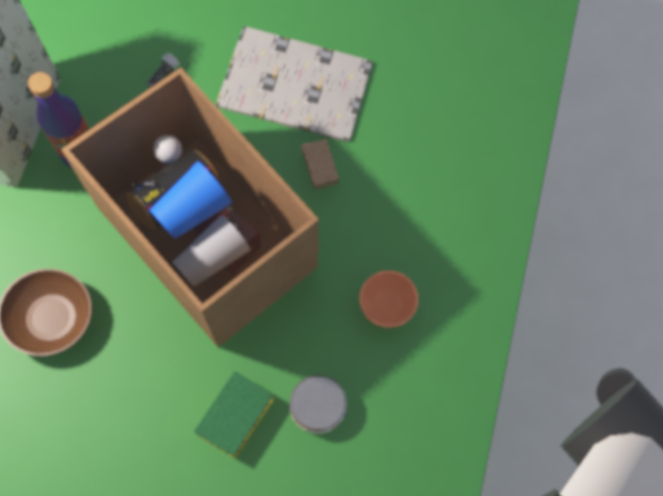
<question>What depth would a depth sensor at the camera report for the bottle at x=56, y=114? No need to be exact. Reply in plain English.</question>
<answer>Depth: 1.4 meters.</answer>
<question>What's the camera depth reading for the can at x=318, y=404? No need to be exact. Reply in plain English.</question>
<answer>Maybe 1.4 meters.</answer>
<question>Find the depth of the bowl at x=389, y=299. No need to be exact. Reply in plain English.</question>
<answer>Approximately 1.5 meters.</answer>
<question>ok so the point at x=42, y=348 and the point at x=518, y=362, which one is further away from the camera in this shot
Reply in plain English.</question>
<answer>That would be the point at x=518, y=362.</answer>
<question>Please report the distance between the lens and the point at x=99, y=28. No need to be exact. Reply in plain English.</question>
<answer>That's 1.6 meters.</answer>
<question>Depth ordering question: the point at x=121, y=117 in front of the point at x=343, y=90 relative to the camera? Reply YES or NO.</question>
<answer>YES</answer>
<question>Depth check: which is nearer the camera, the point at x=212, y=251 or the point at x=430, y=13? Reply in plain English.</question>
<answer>Should be the point at x=212, y=251.</answer>
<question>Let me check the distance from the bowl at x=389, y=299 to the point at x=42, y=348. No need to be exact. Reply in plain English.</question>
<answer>0.5 meters or so.</answer>
